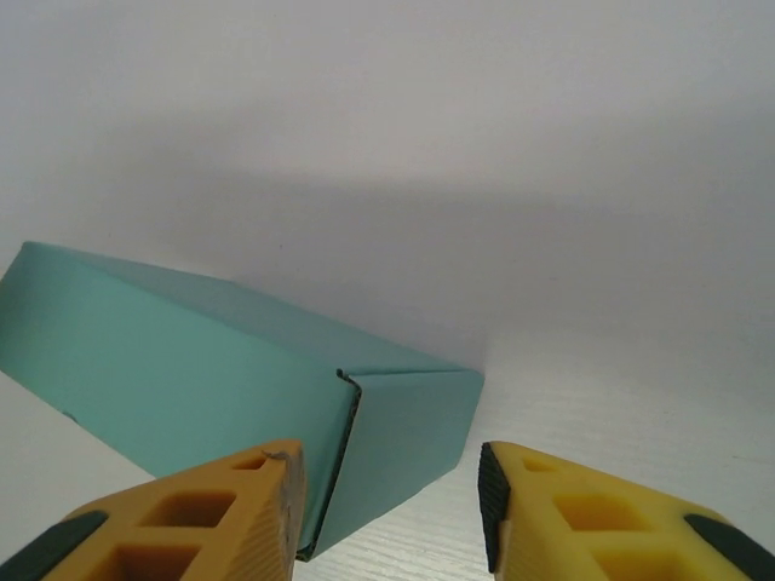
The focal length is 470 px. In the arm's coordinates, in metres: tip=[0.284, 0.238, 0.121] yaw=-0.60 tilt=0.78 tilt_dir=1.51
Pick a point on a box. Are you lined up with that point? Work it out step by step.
Box: pixel (187, 369)
Where the gripper would land if it went straight down: (514, 425)
Error right in the image ≈ -0.060 m
Error up in the image ≈ 0.021 m
Image right, in the arm's axes = (cos(yaw), sin(yaw)) = (cos(-0.60), sin(-0.60)) = (0.825, -0.565)
Image up, in the arm's axes = (-sin(yaw), cos(yaw)) = (0.565, 0.825)
Move = error right * image right + error up * image up = -0.060 * (0.825, -0.565) + 0.021 * (0.565, 0.825) = (-0.038, 0.051) m
Target = tip + move = (0.284, 0.238) + (-0.038, 0.051) = (0.246, 0.289) m
Length of the move = sqrt((-0.038)^2 + 0.051^2) = 0.064 m
Lined up (within 0.02 m)? 0.064 >= 0.02, so no
